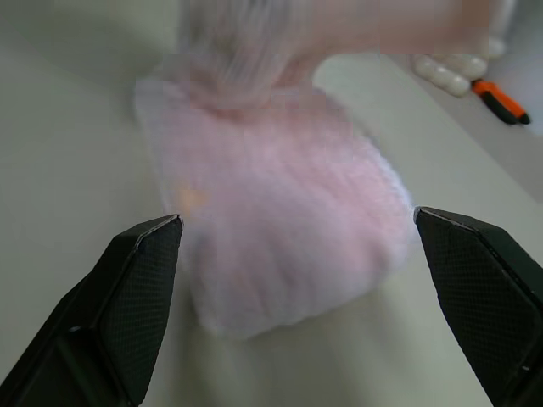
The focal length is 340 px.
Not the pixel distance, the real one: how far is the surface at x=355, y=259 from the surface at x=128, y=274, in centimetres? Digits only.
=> 11.4
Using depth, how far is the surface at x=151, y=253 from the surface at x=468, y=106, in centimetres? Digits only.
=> 50.7
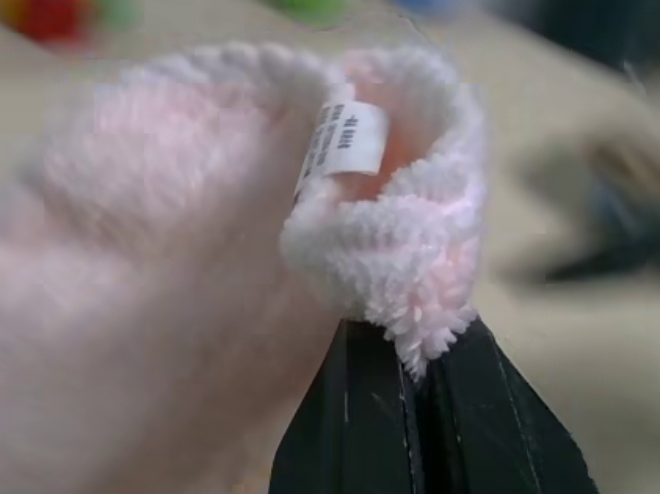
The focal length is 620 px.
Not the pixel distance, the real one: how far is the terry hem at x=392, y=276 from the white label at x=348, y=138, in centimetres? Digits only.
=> 3.4
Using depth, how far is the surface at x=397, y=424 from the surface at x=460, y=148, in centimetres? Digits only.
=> 4.1
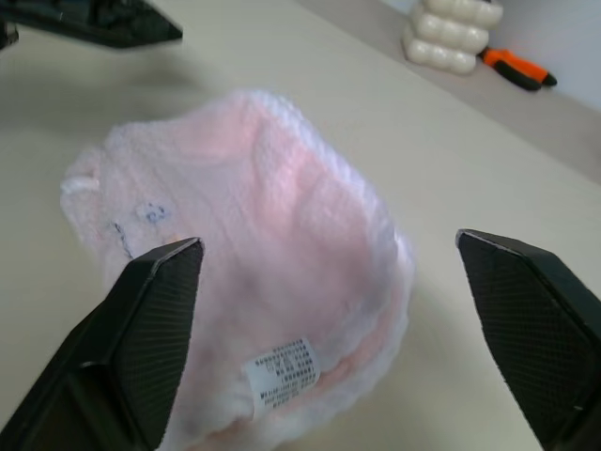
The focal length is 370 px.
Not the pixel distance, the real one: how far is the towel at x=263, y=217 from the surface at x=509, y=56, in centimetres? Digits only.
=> 46.7
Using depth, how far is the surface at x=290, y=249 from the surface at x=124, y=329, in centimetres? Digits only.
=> 12.0
